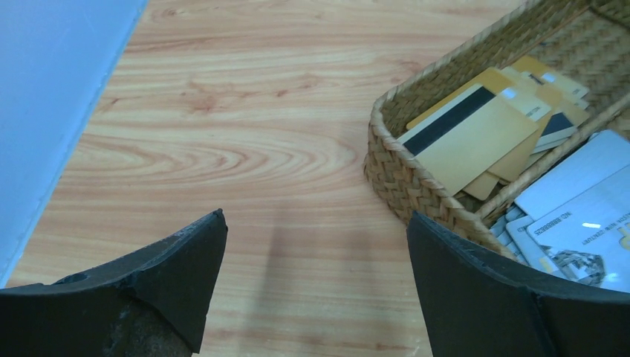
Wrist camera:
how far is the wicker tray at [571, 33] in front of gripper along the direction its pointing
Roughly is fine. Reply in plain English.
18 cm in the pointing direction.

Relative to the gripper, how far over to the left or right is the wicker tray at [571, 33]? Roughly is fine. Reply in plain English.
It comes to 21 cm right.

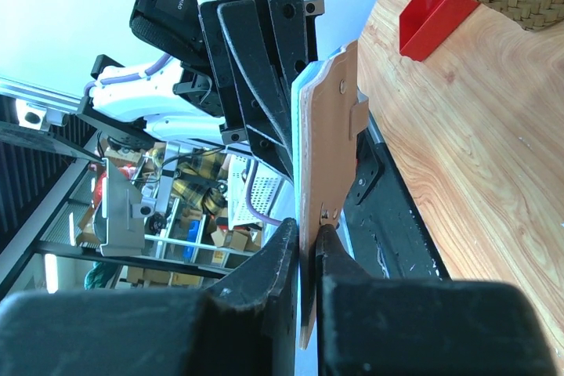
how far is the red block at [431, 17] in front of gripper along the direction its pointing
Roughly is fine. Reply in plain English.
28 cm in the pointing direction.

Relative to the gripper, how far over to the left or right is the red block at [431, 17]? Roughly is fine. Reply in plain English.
It comes to 12 cm right.

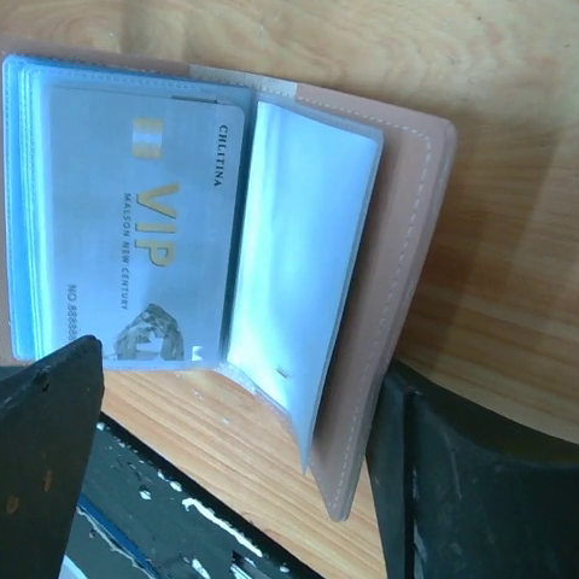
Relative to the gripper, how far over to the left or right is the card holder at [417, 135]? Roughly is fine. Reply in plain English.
It comes to 4 cm right.

